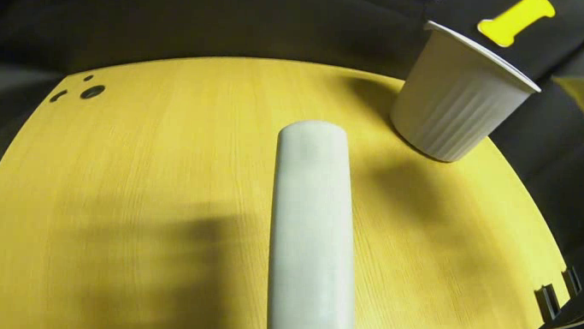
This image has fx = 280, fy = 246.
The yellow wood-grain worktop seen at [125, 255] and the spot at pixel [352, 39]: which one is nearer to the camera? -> The yellow wood-grain worktop seen at [125, 255].
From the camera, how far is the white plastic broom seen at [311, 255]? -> About 10.3 cm.
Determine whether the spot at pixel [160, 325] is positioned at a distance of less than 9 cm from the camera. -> No.
